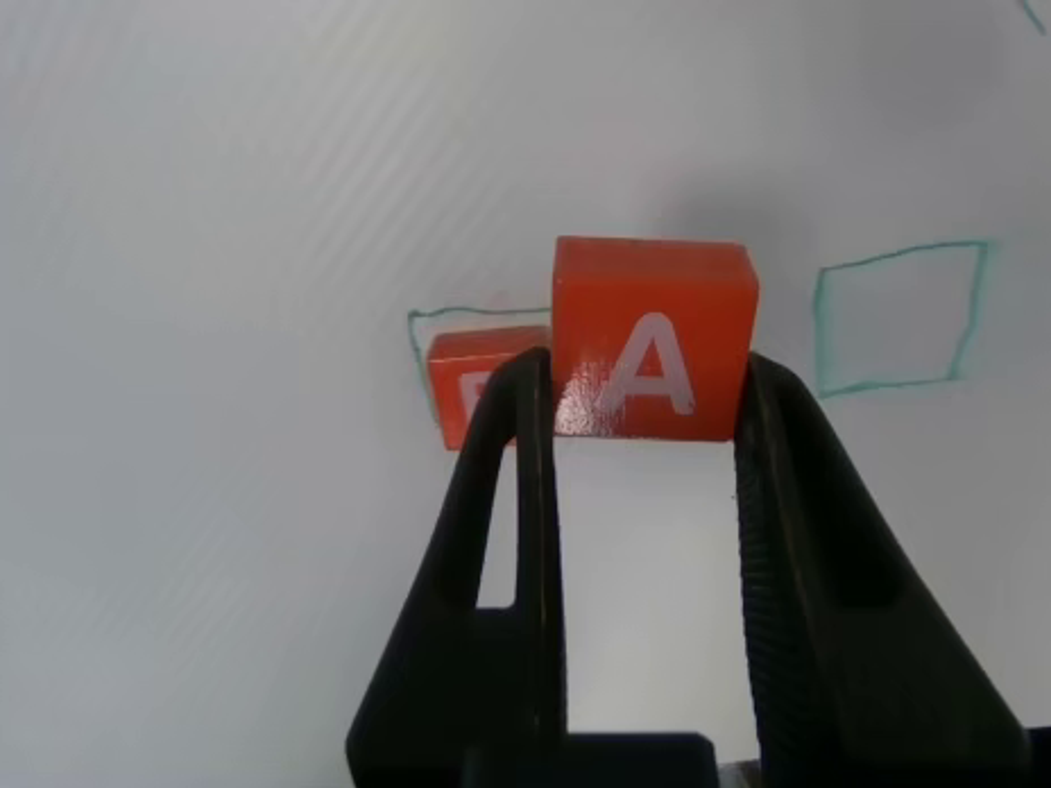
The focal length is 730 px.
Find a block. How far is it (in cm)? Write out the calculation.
Location: (658, 297)
Edge pixels: (552, 335), (749, 343)
Span in the image = √((749 − 552)² + (343 − 335)²) = 197 px
Actual span ≈ 3.0 cm
Distance = focal length × actual span / span in the image = 730 × 3.0 / 197 = 11.1 cm
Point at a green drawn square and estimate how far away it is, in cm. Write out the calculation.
Location: (839, 388)
Edge pixels: (815, 328), (979, 307)
Span in the image = √((979 − 815)² + (328 − 307)²) = 165 px
Actual span ≈ 4.4 cm
Distance = focal length × actual span / span in the image = 730 × 4.4 / 165 = 19.5 cm
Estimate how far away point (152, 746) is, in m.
0.291
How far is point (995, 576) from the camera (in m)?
0.244
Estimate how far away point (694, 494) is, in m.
0.227
